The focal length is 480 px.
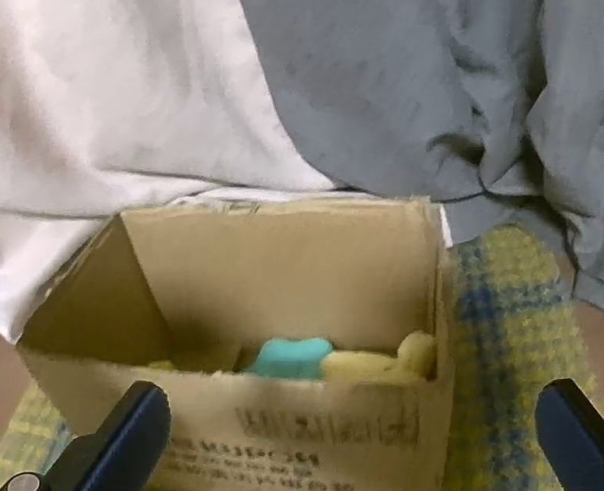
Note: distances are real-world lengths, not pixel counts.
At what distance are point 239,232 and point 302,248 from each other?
4.6cm

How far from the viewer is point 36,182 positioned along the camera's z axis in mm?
407

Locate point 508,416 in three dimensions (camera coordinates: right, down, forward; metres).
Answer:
(0.149, 0.126, 0.313)

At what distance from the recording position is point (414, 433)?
0.640 ft

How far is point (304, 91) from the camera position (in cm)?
43.5

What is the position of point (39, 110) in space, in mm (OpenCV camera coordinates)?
(-259, -130, 406)

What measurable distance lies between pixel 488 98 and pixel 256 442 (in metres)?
0.321

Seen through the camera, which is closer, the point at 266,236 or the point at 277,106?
the point at 266,236

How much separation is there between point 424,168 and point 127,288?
27.4 cm

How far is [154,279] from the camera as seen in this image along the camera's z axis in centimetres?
37.6

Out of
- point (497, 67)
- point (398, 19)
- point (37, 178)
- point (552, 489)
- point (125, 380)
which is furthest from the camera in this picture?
point (37, 178)

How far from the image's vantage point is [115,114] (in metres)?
0.403

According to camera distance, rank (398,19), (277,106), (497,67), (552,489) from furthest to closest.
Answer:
(277,106) > (497,67) > (398,19) > (552,489)

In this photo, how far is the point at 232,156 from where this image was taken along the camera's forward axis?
1.495ft

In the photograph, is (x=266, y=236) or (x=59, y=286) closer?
(x=59, y=286)

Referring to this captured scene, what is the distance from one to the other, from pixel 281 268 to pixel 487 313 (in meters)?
0.195

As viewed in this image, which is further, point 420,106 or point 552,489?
point 420,106

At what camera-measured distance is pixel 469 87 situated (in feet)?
1.209

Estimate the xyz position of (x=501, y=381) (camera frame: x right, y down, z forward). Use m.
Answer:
(0.153, 0.106, 0.340)

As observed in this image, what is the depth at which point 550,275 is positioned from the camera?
0.427 meters

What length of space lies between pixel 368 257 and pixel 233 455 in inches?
6.21

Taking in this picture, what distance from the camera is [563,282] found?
415 mm

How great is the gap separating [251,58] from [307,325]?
25.4 centimetres
